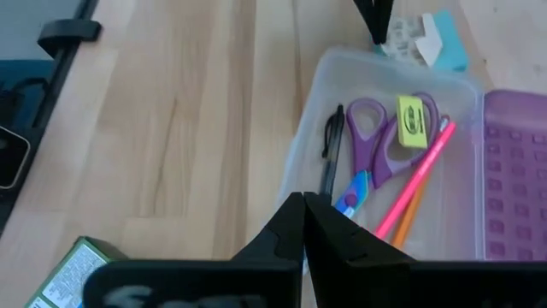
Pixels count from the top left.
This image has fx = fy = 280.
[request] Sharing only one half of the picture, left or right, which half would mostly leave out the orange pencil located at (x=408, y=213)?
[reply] left
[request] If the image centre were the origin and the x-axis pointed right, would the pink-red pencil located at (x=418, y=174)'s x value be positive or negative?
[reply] positive
